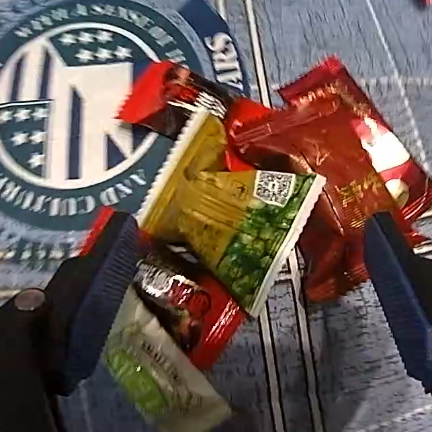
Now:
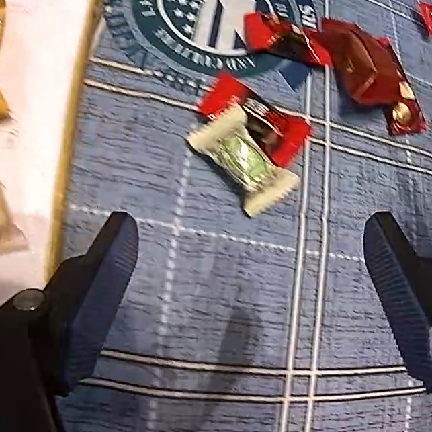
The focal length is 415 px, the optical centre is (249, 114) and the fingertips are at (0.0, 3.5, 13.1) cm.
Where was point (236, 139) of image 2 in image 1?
[120, 357]
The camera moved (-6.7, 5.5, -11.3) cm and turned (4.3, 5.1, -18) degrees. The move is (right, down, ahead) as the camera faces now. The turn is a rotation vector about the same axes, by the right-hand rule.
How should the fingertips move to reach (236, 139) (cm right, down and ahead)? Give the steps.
Same point in image 1: (120, 357)
Lens distortion: too large to triangulate
Estimated depth ~ 21.8 cm
Right of the camera = (x - centre x) * depth / focal length = (236 - 249) * 21.8 / 415 = -0.7 cm
Down from the camera = (y - centre y) * depth / focal length = (139 - 114) * 21.8 / 415 = 1.3 cm
From the fingertips = (right, down, depth) - fingertips = (-0.7, 1.3, 21.8) - (0.0, 3.5, 13.1) = (-0.7, -2.2, 8.7) cm
Would the fingertips close on that exact spot? no
